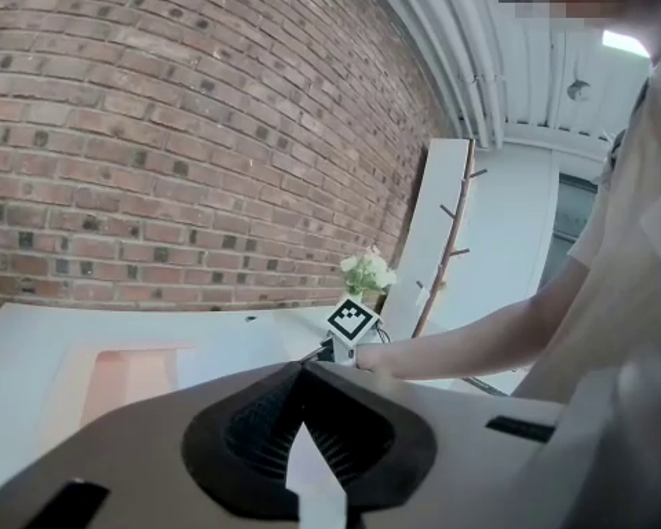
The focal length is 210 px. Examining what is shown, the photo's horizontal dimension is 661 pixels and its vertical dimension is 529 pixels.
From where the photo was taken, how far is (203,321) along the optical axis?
51.9cm

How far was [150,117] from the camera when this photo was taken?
0.32 metres

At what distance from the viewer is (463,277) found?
1.91 meters

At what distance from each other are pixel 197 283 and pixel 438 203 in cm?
135.4

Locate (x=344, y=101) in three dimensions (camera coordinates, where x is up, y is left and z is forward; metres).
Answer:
(0.668, -0.077, 0.727)

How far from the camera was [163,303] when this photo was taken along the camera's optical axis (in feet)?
1.58

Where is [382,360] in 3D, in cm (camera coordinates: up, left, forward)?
(-13.3, -7.4, 27.7)

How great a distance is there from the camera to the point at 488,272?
1.81 metres

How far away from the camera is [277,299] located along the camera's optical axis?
2.615ft

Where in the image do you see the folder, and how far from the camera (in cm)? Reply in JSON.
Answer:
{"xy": [128, 376], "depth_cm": 24.3}

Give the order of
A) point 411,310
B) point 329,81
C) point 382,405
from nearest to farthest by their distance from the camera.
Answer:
point 382,405, point 329,81, point 411,310

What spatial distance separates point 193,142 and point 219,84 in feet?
0.60

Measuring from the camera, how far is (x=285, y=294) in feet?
2.70

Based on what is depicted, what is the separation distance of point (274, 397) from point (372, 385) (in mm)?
42

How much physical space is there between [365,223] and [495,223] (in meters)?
1.66

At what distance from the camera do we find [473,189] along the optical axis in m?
1.54

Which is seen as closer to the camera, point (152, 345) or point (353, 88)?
point (152, 345)

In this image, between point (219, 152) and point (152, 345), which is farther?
point (219, 152)
